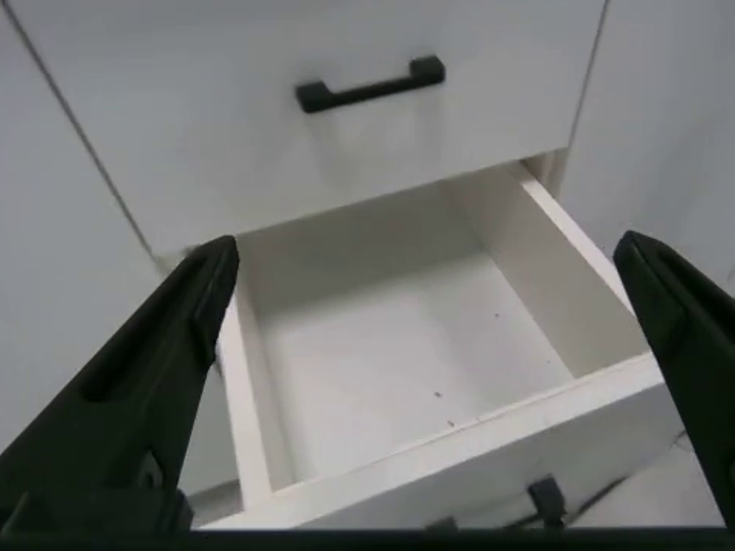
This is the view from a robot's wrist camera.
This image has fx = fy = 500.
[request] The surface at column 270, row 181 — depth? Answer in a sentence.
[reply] As far as I can tell, the surface at column 270, row 181 is 39.3 cm from the camera.
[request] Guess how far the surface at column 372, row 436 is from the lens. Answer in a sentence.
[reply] From the viewpoint of this photo, the surface at column 372, row 436 is 47.5 cm away.
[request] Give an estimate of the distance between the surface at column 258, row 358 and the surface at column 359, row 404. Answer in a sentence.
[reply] The 3D distance between the surface at column 258, row 358 and the surface at column 359, row 404 comes to 11.2 cm.
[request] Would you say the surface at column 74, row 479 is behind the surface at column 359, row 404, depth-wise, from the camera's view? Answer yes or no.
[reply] no
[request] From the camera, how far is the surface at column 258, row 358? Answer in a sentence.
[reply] The camera is separated from the surface at column 258, row 358 by 46.3 cm.
